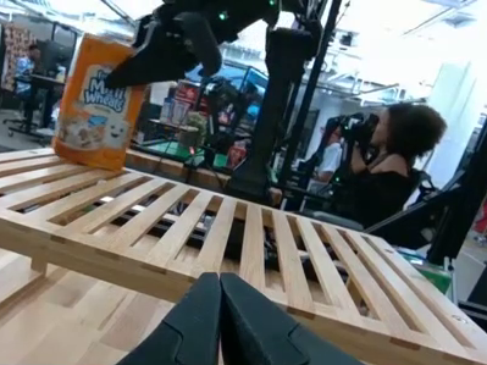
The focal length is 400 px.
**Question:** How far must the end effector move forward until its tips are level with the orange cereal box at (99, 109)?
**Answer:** 310 millimeters

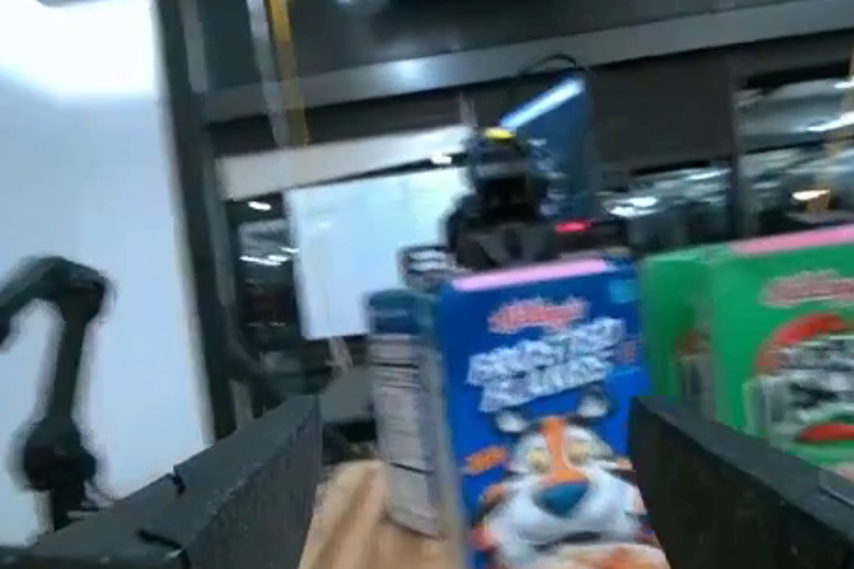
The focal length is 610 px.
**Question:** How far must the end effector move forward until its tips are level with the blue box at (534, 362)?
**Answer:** 86 millimeters

